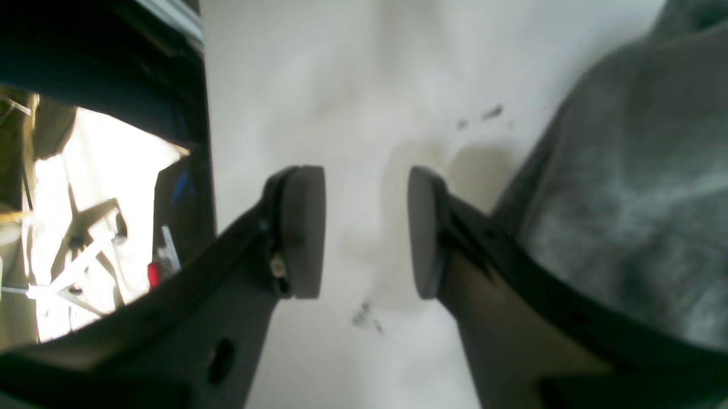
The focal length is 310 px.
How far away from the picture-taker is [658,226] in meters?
0.12

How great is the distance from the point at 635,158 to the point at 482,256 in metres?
0.11

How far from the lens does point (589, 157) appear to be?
13.8 cm

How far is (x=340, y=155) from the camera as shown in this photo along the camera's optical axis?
0.642 ft

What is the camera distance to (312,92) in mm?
219

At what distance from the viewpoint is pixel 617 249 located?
127mm

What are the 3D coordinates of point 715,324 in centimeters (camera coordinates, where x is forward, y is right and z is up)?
(11.0, 12.7, -4.3)

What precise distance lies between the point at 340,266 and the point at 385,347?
0.05 meters

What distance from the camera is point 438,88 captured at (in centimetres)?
17.9

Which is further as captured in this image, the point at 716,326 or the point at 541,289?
the point at 716,326

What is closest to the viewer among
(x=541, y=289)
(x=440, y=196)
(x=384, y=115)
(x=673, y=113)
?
(x=541, y=289)

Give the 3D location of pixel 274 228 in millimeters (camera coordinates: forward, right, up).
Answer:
(88, -26, -7)

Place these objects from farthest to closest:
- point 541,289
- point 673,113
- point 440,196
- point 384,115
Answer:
point 384,115 → point 673,113 → point 440,196 → point 541,289

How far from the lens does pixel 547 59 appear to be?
0.16 metres

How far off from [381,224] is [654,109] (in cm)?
13.2

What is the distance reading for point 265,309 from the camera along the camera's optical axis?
88mm

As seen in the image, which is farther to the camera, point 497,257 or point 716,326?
point 716,326

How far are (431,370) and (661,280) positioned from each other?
0.10 meters

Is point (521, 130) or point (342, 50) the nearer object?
point (521, 130)

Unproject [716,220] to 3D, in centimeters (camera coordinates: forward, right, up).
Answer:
(11.6, 13.4, -0.6)

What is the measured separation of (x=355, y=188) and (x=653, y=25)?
0.16 m

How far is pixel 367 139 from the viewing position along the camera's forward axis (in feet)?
0.62
